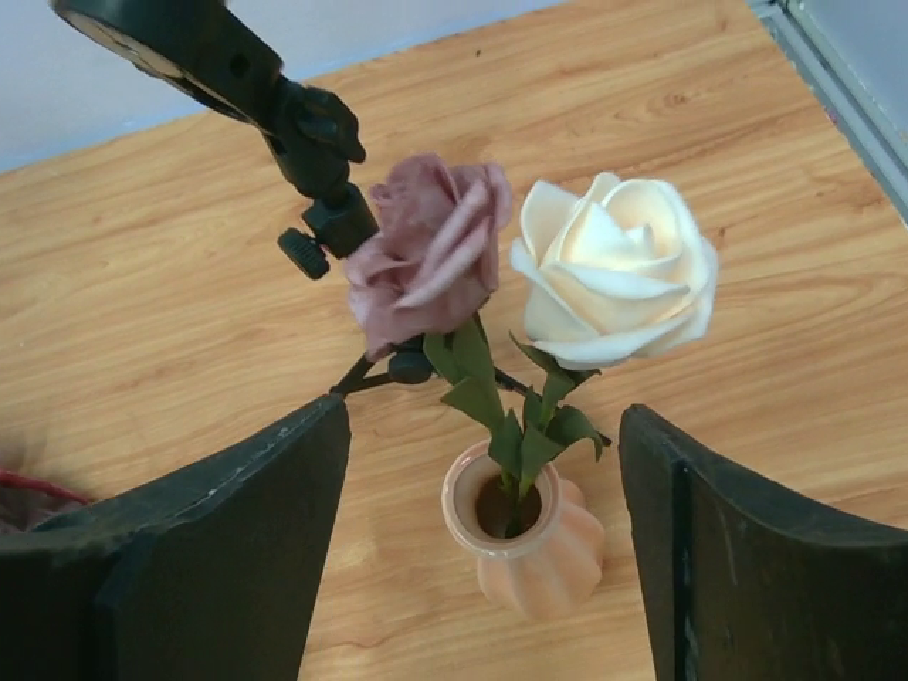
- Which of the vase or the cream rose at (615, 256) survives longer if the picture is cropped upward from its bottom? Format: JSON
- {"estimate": "the cream rose"}
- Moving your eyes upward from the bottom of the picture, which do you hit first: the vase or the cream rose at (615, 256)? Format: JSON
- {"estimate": "the vase"}
